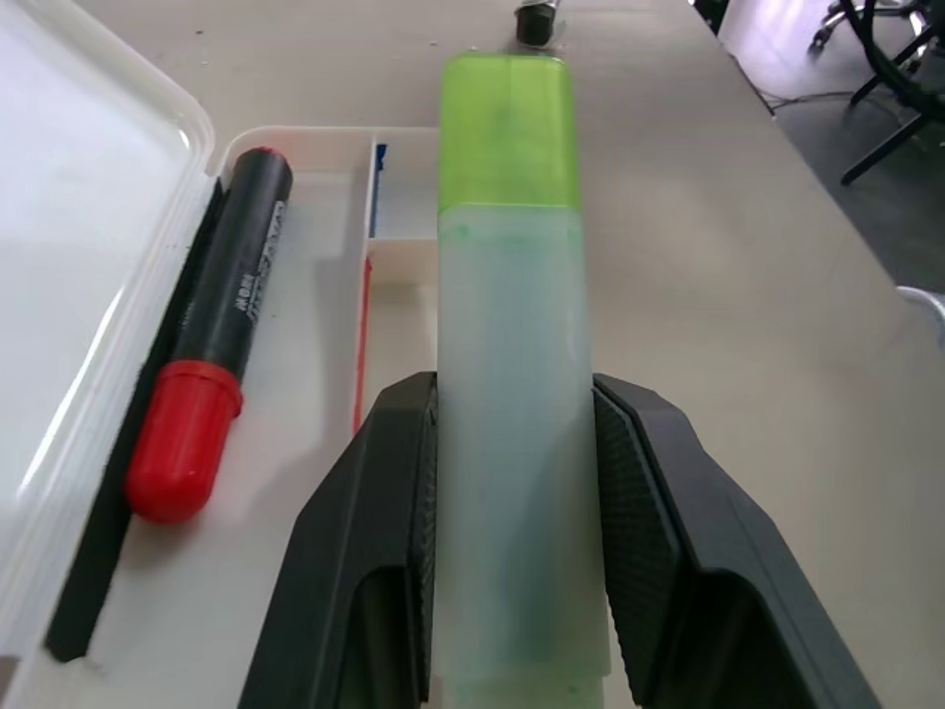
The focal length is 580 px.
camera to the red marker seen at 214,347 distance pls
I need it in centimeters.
I'd estimate 14.0 cm.

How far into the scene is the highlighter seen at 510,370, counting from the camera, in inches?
The camera is 3.4 in from the highlighter seen at 510,370.

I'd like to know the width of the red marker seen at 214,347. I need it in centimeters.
1.7 cm, roughly.

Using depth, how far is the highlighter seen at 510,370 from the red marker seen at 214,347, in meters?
It comes to 0.086 m.

